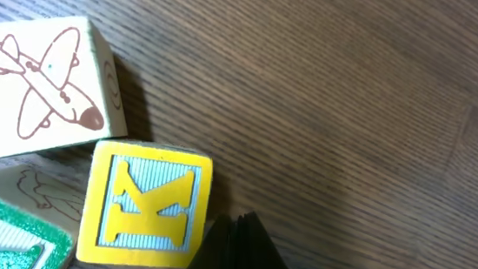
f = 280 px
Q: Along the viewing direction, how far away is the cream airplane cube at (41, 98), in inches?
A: About 2.6 inches
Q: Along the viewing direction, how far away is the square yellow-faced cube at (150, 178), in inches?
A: About 2.8 inches
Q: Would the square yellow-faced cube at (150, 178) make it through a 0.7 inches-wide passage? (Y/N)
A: N
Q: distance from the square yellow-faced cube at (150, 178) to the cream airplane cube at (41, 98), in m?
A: About 0.031 meters
